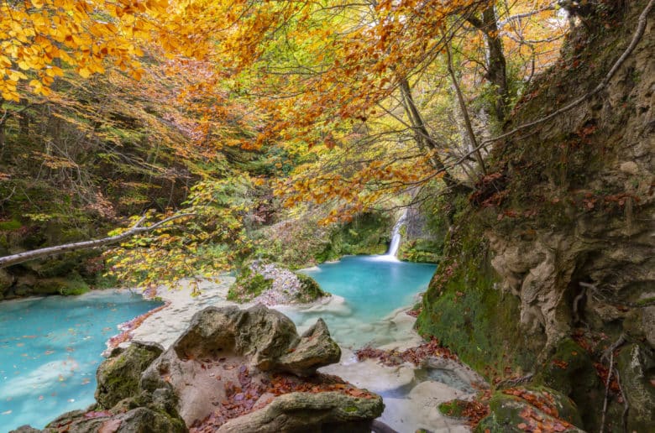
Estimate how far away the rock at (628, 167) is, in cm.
310.4
